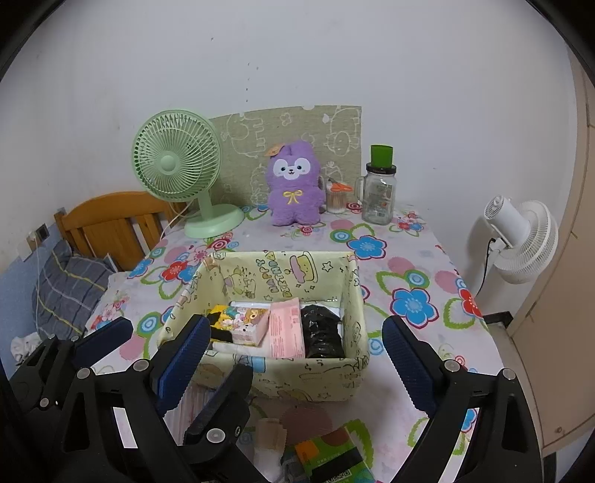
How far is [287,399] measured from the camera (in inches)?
8.44

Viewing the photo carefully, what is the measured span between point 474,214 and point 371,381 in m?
0.716

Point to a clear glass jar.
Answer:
(379, 193)

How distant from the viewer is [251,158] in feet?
1.977

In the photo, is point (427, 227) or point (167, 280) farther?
point (427, 227)

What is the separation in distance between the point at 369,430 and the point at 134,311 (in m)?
0.420

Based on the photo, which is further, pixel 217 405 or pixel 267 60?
pixel 267 60

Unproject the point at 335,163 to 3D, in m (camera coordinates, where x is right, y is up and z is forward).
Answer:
(0.110, 0.252, 0.591)

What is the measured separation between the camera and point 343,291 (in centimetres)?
28.8

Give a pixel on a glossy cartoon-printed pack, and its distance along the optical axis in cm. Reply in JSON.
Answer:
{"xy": [242, 325], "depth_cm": 24.0}

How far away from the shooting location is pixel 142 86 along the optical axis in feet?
1.487

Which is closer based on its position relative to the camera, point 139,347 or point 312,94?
point 139,347

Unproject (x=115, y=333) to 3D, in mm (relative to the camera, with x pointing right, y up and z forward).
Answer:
(-127, -55, 117)

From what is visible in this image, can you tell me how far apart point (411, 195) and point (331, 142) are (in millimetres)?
288

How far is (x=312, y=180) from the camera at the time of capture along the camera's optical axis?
530mm

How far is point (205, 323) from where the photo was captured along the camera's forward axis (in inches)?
4.07

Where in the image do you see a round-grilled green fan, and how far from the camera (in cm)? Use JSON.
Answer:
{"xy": [178, 167], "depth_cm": 39.9}

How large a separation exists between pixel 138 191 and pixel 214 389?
739 millimetres

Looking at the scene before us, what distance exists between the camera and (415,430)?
6.56 inches

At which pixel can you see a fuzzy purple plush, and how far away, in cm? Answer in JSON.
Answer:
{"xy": [295, 185], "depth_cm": 51.8}

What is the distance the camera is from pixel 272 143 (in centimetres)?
57.3

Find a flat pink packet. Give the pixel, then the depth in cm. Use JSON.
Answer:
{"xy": [285, 328], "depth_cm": 25.6}

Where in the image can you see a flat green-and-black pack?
[334,455]
